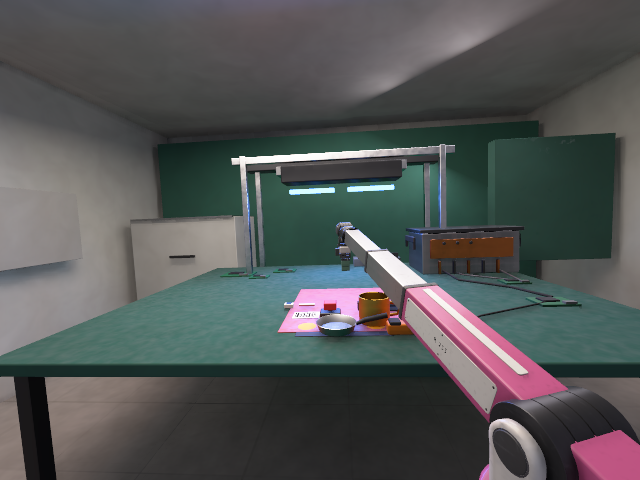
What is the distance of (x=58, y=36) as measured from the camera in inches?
75.81

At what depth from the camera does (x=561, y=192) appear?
260.8cm

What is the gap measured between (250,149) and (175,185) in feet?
3.847

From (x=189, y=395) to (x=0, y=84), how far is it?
2.800 metres

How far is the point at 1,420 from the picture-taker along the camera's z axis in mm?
1903

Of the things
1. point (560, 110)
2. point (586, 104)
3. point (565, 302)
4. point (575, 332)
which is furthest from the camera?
point (560, 110)

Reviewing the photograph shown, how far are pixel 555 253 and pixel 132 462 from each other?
3.606m

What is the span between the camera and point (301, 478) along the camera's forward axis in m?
1.386

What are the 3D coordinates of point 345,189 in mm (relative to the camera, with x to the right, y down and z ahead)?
(340, -673, 3732)

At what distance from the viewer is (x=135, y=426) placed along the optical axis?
5.885 ft

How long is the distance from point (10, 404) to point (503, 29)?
4.558 meters

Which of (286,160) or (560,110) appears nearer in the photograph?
(286,160)

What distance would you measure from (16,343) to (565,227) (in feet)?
15.787

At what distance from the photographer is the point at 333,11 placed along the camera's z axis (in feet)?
5.895

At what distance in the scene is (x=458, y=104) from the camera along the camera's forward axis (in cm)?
340.8

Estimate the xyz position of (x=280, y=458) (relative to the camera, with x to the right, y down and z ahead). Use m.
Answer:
(-0.213, 1.176, 1.508)

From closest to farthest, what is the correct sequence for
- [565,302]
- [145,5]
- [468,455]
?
[565,302], [468,455], [145,5]

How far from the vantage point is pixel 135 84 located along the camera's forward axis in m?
2.617

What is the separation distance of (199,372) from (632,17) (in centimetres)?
344.9

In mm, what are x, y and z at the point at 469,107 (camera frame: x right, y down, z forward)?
(1879, -1665, 3519)

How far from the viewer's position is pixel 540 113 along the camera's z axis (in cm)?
360.4

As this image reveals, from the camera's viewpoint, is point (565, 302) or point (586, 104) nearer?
point (565, 302)

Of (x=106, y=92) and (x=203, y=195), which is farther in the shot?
(x=203, y=195)
